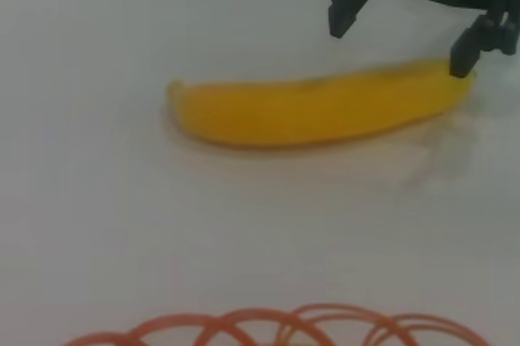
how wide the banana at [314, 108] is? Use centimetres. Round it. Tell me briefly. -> The banana at [314, 108] is roughly 4 centimetres across.
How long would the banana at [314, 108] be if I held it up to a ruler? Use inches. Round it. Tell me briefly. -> Lengthwise, the banana at [314, 108] comes in at around 7 inches.
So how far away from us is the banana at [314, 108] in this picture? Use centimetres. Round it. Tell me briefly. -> The camera sees the banana at [314, 108] at a depth of 51 centimetres.
